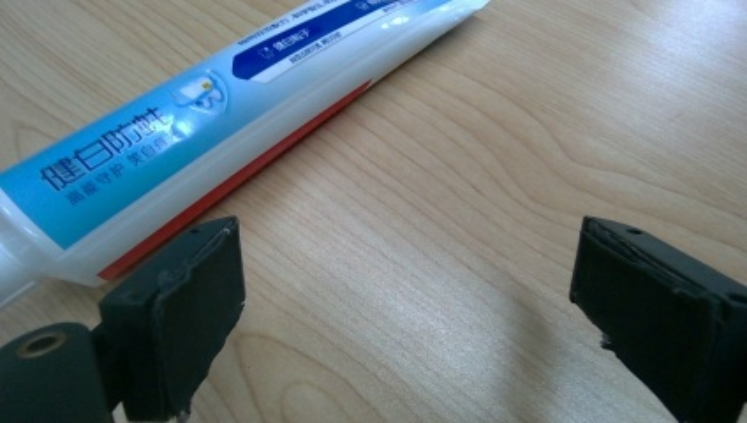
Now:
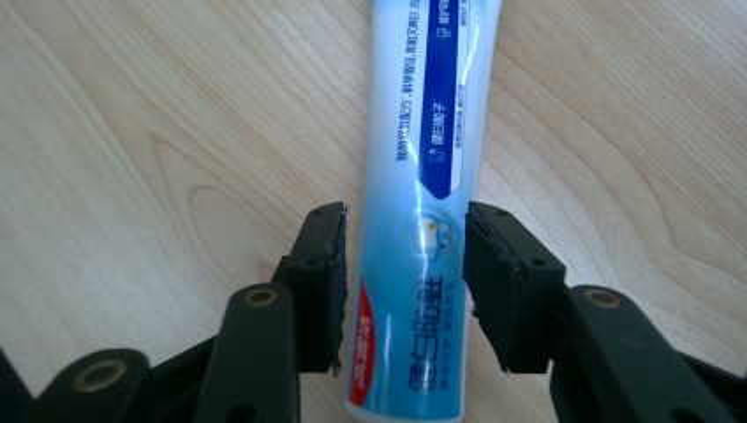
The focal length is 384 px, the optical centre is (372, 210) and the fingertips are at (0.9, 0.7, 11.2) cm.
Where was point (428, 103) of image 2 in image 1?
[300, 27]
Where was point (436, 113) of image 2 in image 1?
[297, 34]
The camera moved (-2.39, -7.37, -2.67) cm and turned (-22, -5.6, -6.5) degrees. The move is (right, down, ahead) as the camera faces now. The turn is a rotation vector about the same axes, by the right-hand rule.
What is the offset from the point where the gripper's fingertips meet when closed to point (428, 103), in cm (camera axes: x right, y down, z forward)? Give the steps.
In image 1: (300, 27)
Lens distortion: small
Without the rotation = (300, 27) rotated by (22, 5.6, 6.5) degrees = (359, -212)
Parallax in y = -212 - 103 = -315 px
Pixels from centre = -212 - 210 = -422 px
Depth = (focal length · move down - pixels from centre · move ahead) / parallax = (384 · (-7.37) - (-422) · (-2.67)) / (-315) = (-2830.08 - 1126.74) / (-315) = -3956.82 / (-315) = 12.6 cm
Right of the camera = (x - centre x) · depth / focal length = (428 - 372) · 12.6 / 384 = 1.8 cm
Down from the camera = (y - centre y) · depth / focal length = (103 - 210) · 12.6 / 384 = -3.5 cm
Offset = (right, down, depth) - fingertips = (1.8, -3.5, 12.6) - (0.9, 0.7, 11.2) = (0.9, -4.2, 1.4) cm
Between the fingers? no
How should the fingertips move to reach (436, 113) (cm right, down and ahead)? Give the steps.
In image 1: (297, 34)
Lens distortion: small
Without the rotation = (297, 34) rotated by (22, 5.6, 6.5) degrees = (355, -200)
Parallax in y = -200 - 113 = -313 px
Pixels from centre = -200 - 210 = -410 px
Depth = (focal length · move down - pixels from centre · move ahead) / parallax = (384 · (-7.37) - (-410) · (-2.67)) / (-313) = (-2830.08 - 1094.7) / (-313) = -3924.78 / (-313) = 12.5 cm
Right of the camera = (x - centre x) · depth / focal length = (436 - 372) · 12.5 / 384 = 2.1 cm
Down from the camera = (y - centre y) · depth / focal length = (113 - 210) · 12.5 / 384 = -3.2 cm
Offset = (right, down, depth) - fingertips = (2.1, -3.2, 12.5) - (0.9, 0.7, 11.2) = (1.2, -3.9, 1.3) cm
Between the fingers? no
